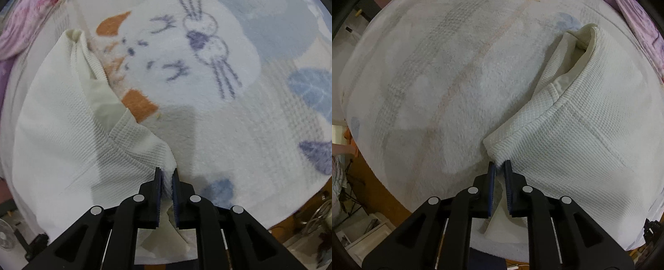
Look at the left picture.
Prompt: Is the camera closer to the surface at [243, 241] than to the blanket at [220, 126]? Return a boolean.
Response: True

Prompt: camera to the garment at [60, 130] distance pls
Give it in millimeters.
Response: 107mm.

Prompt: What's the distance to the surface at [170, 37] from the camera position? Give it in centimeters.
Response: 11.6cm.

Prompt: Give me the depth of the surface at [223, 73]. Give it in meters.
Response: 0.110m.

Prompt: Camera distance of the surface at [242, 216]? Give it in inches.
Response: 2.3in.

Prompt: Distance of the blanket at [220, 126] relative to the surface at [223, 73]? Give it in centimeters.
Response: 4.9cm.

